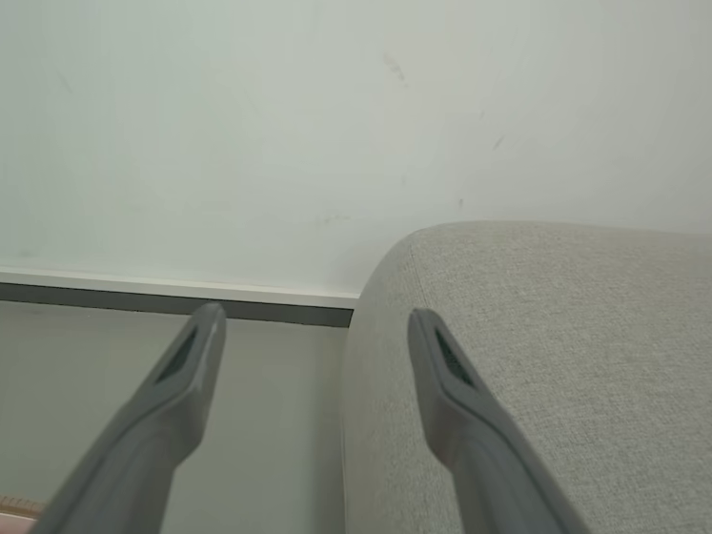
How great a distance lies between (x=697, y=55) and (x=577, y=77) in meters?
0.149

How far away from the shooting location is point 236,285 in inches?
30.40

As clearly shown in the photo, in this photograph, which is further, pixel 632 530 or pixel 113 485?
pixel 632 530

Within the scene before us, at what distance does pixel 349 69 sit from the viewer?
0.604 meters

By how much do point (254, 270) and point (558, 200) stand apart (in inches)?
18.89

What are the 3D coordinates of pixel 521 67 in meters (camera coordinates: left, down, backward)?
(-0.208, -0.252, -0.612)

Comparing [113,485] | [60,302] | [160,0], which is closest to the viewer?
[113,485]

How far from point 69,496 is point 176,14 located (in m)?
0.632

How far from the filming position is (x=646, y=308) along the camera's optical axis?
1.060 ft

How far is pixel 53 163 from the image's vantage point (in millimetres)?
646

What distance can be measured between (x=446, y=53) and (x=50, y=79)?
0.514m

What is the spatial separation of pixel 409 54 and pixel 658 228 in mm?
470

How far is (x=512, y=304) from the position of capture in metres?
0.336

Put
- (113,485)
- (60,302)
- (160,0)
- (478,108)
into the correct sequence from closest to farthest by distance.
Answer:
(113,485), (160,0), (478,108), (60,302)

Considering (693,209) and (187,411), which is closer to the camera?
(187,411)

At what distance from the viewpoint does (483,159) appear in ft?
2.216

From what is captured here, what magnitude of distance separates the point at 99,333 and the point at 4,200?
9.79 inches

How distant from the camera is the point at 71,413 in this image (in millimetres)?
596

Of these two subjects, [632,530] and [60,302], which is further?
[60,302]

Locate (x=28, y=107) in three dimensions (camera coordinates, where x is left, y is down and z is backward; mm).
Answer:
(448, -219, -605)

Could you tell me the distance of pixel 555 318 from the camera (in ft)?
1.046

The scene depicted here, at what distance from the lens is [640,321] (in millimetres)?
312

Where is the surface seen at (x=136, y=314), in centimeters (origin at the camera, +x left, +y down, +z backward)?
(38.6, 8.2, -78.5)
